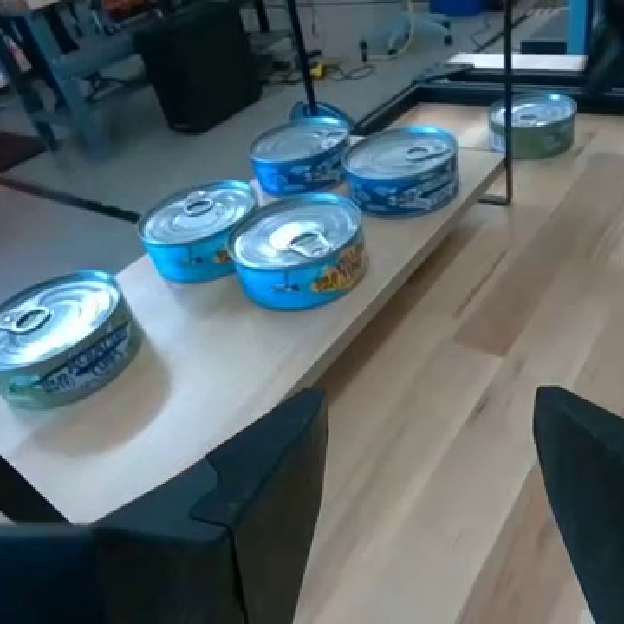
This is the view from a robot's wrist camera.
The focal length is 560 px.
Were the photo reflected across its vertical midline, where would the blue tin near 184,226 end up, right or left?
right
To push the blue tin near 184,226 off the nearer of the photo's left and right edges, which side of it do I poke, left or right?
right
